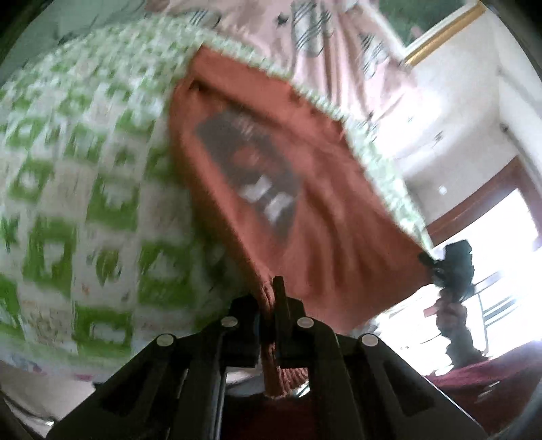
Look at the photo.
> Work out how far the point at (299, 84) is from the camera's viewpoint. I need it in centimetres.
56.7cm, roughly.
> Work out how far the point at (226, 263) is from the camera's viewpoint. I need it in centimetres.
15.4cm, roughly.
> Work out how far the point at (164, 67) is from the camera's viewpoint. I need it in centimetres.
23.1cm, roughly.
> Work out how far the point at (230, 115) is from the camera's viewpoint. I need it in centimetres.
26.1cm, roughly.
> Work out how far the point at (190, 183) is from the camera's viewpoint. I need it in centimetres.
16.1cm, roughly.
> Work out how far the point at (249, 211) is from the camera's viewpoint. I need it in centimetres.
19.1cm, roughly.
